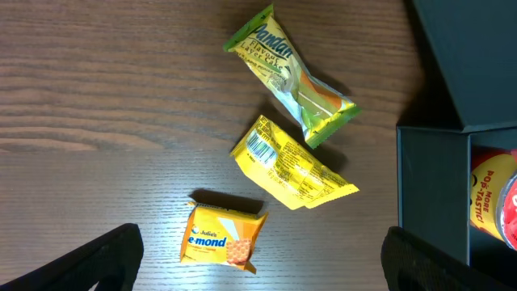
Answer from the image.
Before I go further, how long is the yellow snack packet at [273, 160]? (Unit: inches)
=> 3.8 in.
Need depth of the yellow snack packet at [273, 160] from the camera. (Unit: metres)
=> Maybe 0.222 m.
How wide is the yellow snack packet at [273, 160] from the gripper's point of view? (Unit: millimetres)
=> roughly 49 mm
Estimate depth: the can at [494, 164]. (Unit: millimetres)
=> Close to 191 mm.
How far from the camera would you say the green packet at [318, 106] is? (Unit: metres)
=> The camera is 0.216 m from the green packet at [318, 106].
